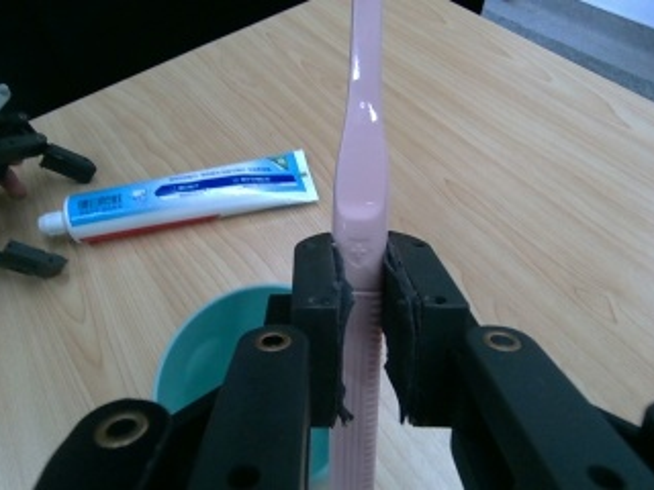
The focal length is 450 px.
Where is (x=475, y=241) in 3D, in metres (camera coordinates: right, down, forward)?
(0.109, -0.002, 0.328)

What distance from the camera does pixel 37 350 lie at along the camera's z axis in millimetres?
298

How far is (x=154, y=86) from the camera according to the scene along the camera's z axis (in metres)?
0.461

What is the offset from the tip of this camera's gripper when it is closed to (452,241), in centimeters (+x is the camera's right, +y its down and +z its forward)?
(8.5, -0.9, 21.6)

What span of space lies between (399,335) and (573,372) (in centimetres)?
23.9

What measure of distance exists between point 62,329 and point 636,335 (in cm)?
38.0

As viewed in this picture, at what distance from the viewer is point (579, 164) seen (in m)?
0.365

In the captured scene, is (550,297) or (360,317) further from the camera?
(550,297)

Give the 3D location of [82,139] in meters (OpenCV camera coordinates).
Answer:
(-0.234, -0.101, 0.421)

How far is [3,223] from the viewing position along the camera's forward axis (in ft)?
1.201

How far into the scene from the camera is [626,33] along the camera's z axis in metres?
1.377

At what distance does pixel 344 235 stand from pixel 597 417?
5.4cm

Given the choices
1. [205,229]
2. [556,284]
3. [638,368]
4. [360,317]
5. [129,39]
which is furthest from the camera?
[129,39]

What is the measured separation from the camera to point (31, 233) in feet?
1.173

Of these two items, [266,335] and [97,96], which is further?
[97,96]

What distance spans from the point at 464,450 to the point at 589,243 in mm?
301

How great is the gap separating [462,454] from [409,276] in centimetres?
3.1

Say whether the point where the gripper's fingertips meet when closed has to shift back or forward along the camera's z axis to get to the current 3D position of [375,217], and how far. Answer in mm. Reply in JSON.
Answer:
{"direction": "back", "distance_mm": 21}

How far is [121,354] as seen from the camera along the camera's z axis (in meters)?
0.293

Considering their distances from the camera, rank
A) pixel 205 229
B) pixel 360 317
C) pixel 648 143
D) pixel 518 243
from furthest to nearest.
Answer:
pixel 648 143
pixel 205 229
pixel 518 243
pixel 360 317

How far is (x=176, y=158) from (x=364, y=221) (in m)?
0.346

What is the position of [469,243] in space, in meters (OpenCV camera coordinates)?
(0.104, -0.001, 0.327)

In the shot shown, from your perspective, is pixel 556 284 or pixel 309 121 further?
pixel 309 121

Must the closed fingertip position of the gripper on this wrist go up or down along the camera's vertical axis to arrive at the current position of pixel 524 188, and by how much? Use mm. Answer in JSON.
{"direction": "up", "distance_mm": 51}

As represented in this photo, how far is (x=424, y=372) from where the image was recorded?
77mm

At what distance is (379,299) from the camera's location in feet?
0.313

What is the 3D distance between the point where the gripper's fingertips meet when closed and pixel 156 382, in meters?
0.113
